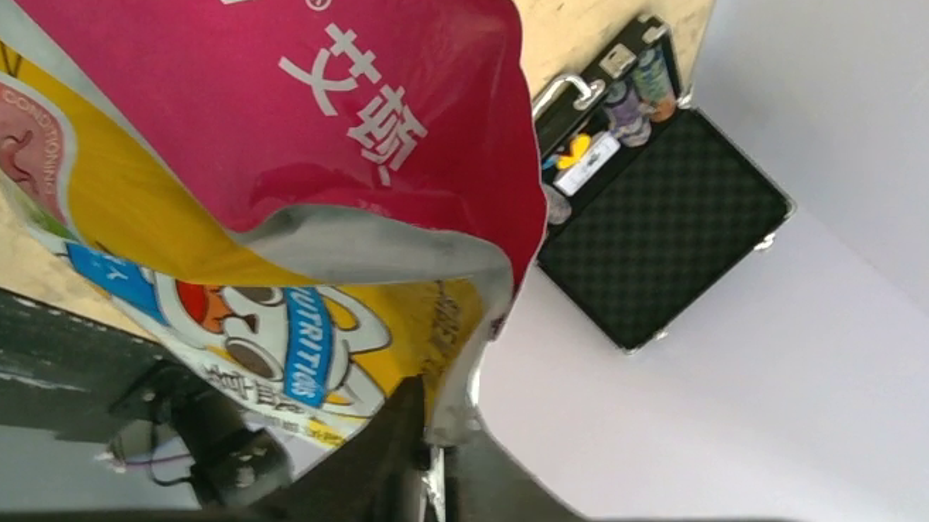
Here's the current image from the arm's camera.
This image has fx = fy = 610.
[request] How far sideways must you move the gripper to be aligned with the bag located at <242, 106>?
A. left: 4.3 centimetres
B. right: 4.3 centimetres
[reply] A.
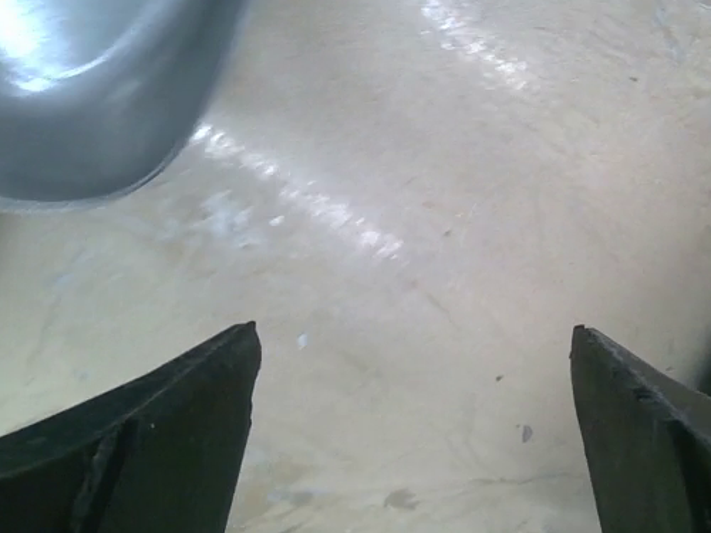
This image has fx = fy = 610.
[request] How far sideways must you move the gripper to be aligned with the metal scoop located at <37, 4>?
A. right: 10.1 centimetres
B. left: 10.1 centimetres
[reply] B.
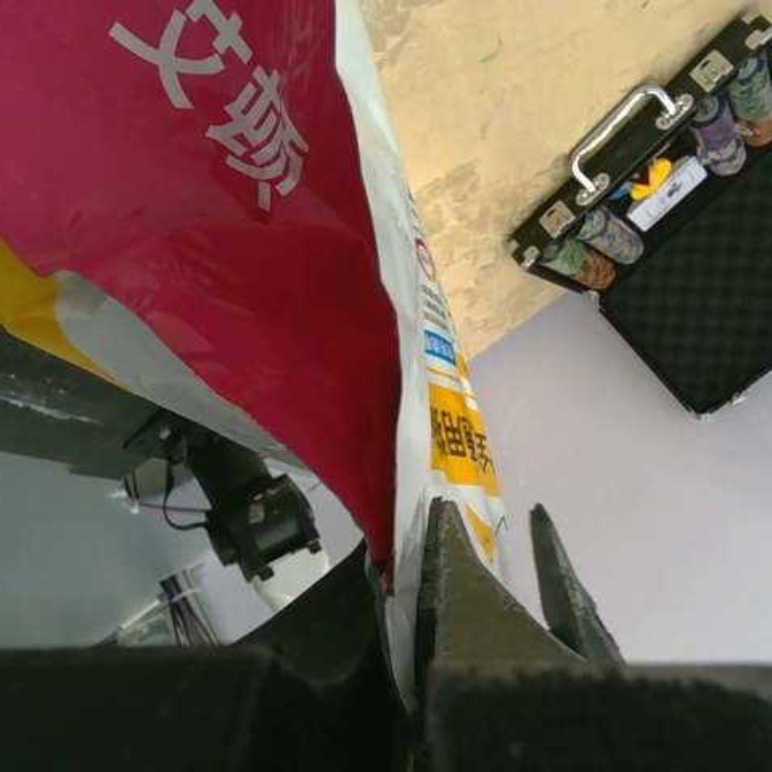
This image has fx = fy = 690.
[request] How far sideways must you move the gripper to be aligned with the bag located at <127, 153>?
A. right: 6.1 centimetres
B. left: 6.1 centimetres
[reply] B.
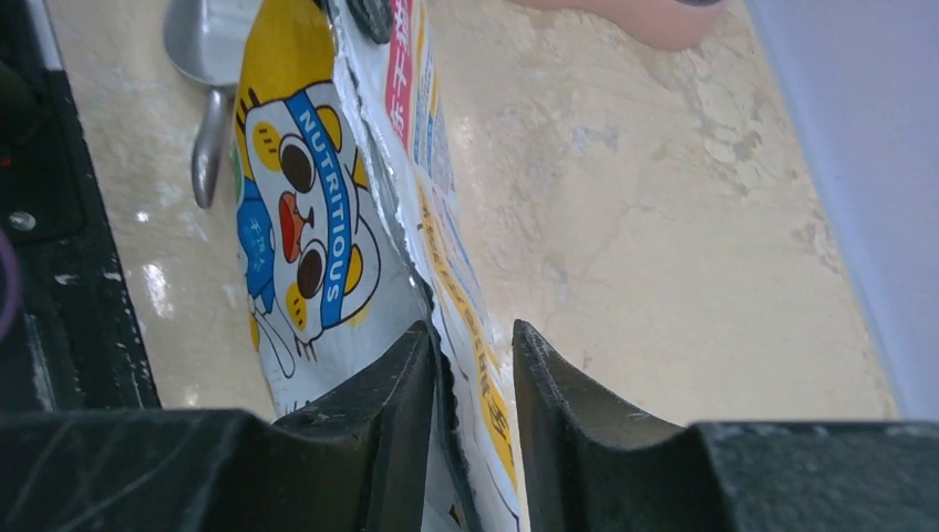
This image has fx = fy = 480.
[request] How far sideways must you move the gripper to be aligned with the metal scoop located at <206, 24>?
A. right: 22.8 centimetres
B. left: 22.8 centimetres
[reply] B.
